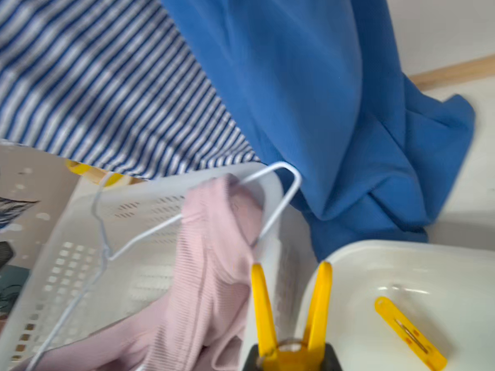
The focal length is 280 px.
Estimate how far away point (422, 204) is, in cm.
22.1
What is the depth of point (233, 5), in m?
0.103
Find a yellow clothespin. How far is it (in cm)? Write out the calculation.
Location: (291, 368)
Edges: (259, 356), (323, 356)
Size in the image = 323 − 259 = 64 px
Actual size ≈ 1.8 cm
Distance = focal length × actual size ÷ size in the image = 280 × 1.8 ÷ 64 = 7.9 cm
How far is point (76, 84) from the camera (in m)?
0.251
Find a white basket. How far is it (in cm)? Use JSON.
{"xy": [133, 207], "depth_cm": 32.2}
